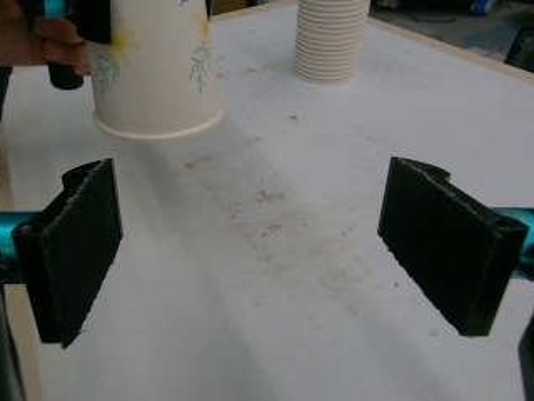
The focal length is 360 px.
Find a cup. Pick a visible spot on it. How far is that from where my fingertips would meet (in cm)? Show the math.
Where the fingertips would meet: pixel (250, 221), depth ≈ 11.2 cm
Cup: pixel (156, 76), depth ≈ 16.9 cm
Ahead = object depth − fingertip depth = 16.9 − 11.2 = 5.7 cm
Right of the fingertips ≈ -3.9 cm
Down from the fingertips ≈ -6.4 cm
Straight-line distance = √(ahead² + right² + down²) = √(5.7² + (-3.9)² + (-6.4)²) = 9.4 cm
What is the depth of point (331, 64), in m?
0.387
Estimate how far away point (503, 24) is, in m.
2.198
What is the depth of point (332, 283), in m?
0.218
